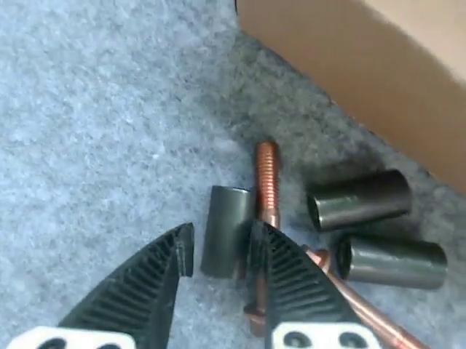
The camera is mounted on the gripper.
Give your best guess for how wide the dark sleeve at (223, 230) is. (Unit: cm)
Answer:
About 1.8cm, judging by the image.
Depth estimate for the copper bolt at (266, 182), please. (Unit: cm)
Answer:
Looks like 13.4cm.
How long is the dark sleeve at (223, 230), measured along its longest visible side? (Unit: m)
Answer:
Best guess, 0.035m.
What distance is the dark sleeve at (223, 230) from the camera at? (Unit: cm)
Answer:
Roughly 12.8cm from the viewpoint.
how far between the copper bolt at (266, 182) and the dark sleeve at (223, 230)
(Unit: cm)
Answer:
It's about 2.6cm.
